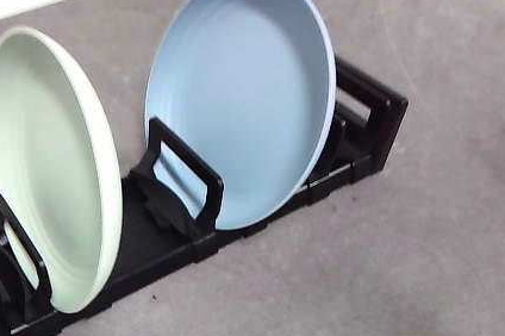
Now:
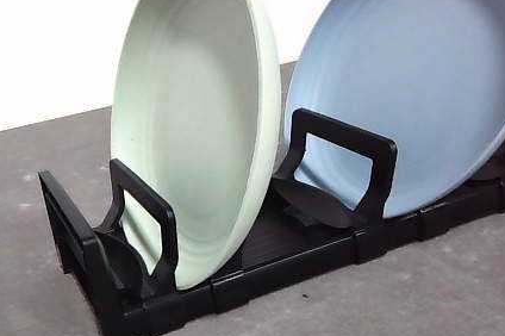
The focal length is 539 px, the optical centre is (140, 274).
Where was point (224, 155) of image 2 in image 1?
[84, 204]
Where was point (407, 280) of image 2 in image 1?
[229, 280]
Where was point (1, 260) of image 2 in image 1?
out of view
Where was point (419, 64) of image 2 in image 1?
[251, 90]
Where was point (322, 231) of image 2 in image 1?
[171, 233]
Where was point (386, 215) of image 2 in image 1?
[217, 227]
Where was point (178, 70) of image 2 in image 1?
[41, 109]
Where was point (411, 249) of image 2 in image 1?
[237, 246]
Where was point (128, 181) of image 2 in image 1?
[4, 211]
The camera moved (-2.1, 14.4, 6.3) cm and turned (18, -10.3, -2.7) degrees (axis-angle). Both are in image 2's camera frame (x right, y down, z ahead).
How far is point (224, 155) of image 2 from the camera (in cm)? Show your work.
Same point in image 1: (84, 204)
Lens distortion: small
With the camera's turn undone = (84, 204) rotated by (-18, 10.3, 2.7) degrees = (181, 375)
Shift in y = 375 - 155 = 220 px
Pixels from centre = 375 - 274 = 101 px
Depth = (focal length * move down - pixels from centre * move ahead) / shift = (539 * 14.4 - 101 * 6.3) / 220 = (7761.6 - 636.3) / 220 = 7125.3 / 220 = 32.4 cm
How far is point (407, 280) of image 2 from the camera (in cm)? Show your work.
Same point in image 1: (229, 280)
Lens distortion: small
With the camera's turn undone = (229, 280) rotated by (-18, 10.3, 2.7) degrees = (337, 468)
Shift in y = 468 - 280 = 188 px
Pixels from centre = 468 - 274 = 194 px
Depth = (focal length * move down - pixels from centre * move ahead) / shift = (539 * 14.4 - 194 * 6.3) / 188 = (7761.6 - 1222.2) / 188 = 6539.4 / 188 = 34.8 cm
